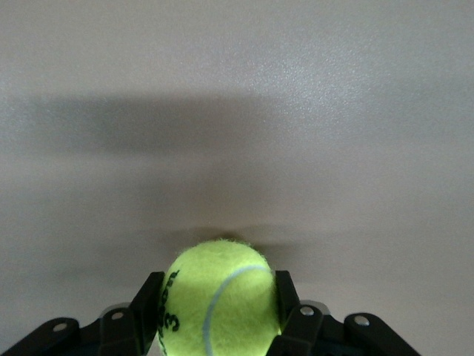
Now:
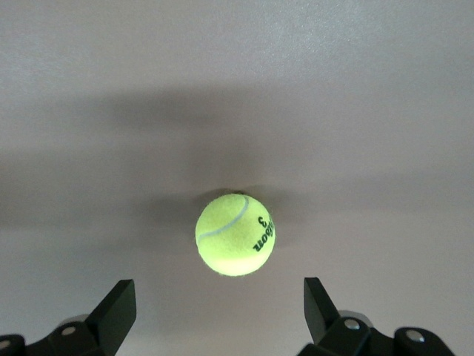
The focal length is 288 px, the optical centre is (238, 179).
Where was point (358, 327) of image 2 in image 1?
on the gripper
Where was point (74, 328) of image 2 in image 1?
on the gripper
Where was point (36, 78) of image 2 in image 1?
out of view
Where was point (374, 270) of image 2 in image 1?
out of view
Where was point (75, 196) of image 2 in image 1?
out of view
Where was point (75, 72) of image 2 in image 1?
[16, 283]
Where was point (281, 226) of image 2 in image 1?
out of view
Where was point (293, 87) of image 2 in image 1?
hidden
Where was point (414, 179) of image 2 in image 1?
out of view
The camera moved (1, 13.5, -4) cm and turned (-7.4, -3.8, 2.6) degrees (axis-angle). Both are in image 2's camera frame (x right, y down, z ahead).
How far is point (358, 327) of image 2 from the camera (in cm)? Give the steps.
Same point in image 1: it moves with the camera, so can't triangulate
Estimated depth ≈ 10.1 cm
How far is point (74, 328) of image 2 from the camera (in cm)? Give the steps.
Same point in image 1: it moves with the camera, so can't triangulate
Estimated depth ≈ 10.4 cm
